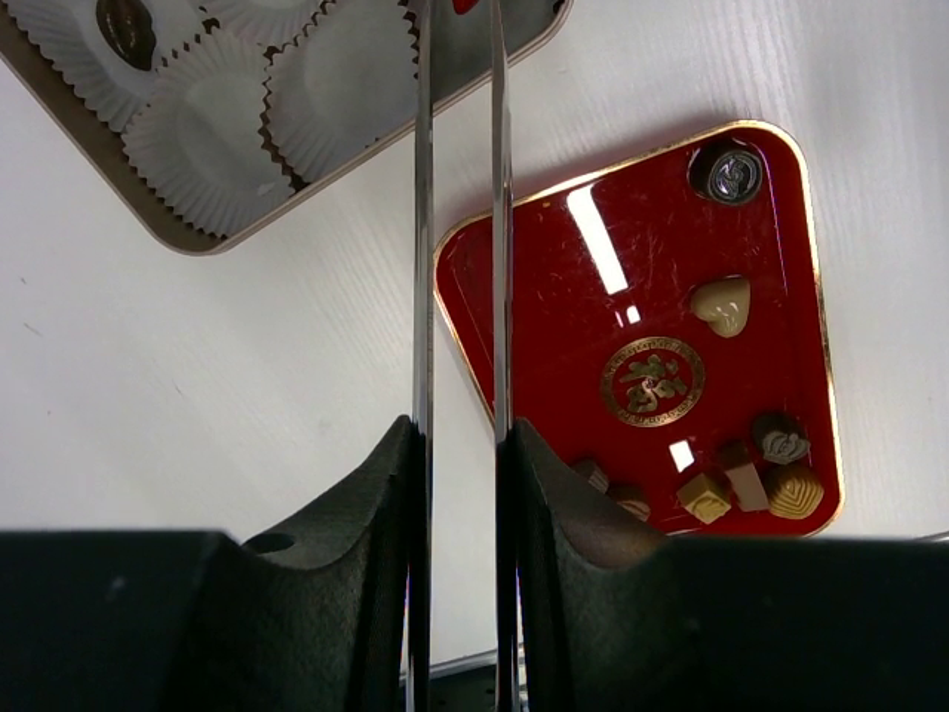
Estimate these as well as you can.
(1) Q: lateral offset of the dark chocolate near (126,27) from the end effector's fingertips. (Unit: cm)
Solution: left: 13.6
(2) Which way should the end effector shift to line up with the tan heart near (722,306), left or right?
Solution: right
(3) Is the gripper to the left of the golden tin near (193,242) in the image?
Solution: no
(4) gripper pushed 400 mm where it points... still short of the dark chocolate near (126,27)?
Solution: no
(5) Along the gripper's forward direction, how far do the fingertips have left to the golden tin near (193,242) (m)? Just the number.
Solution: 0.106
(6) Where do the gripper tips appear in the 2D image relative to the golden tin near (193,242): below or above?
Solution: below
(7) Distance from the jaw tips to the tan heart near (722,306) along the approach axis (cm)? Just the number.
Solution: 11.3
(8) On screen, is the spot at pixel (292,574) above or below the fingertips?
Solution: below
